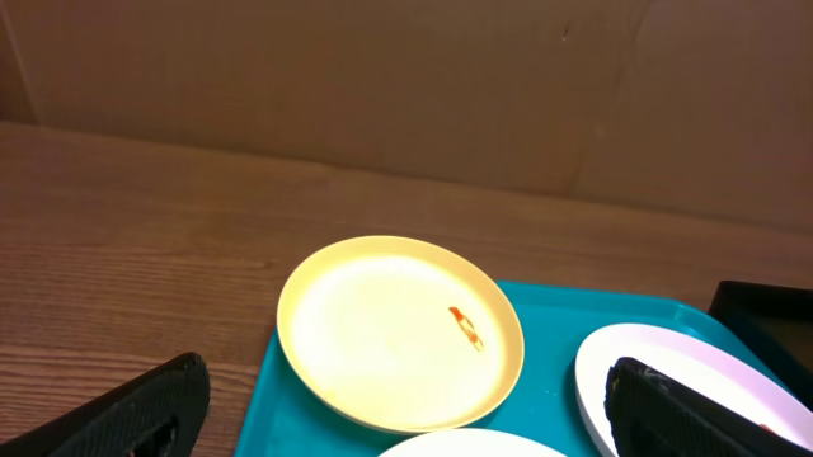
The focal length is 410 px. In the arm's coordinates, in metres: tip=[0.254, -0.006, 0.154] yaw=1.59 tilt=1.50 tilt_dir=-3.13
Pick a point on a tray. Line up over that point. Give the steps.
Tray: at (292, 427)
Where the gripper would land: below the image
Gap right in the image: about -0.041 m
Gap up in the image: about 0.090 m
Image right, in the arm's axes = (cos(yaw), sin(yaw)) = (cos(1.59), sin(1.59)) = (-0.019, 1.000)
Image up, in the arm's axes = (-sin(yaw), cos(yaw)) = (-1.000, -0.019)
Move = gap right * image right + gap up * image up = -0.041 * (-0.019, 1.000) + 0.090 * (-1.000, -0.019) = (-0.089, -0.043) m
Goal = tip + move = (0.254, -0.006) + (-0.089, -0.043) = (0.165, -0.049) m
Distance to move = sqrt((-0.089)^2 + (-0.043)^2) = 0.099 m
Lined up to begin with (within 0.02 m)? 0.099 >= 0.02, so no
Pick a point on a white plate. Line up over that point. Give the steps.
White plate: at (687, 359)
Where the gripper would land: below the image
Gap right in the image: about 0.271 m
Gap up in the image: about 0.183 m
Image right, in the arm's axes = (cos(yaw), sin(yaw)) = (cos(1.59), sin(1.59)) = (-0.019, 1.000)
Image up, in the arm's axes = (-sin(yaw), cos(yaw)) = (-1.000, -0.019)
Move = gap right * image right + gap up * image up = 0.271 * (-0.019, 1.000) + 0.183 * (-1.000, -0.019) = (-0.188, 0.268) m
Goal = tip + move = (0.254, -0.006) + (-0.188, 0.268) = (0.066, 0.262) m
Distance to move = sqrt((-0.188)^2 + 0.268^2) = 0.327 m
Lined up to begin with (within 0.02 m)? 0.327 >= 0.02, so no
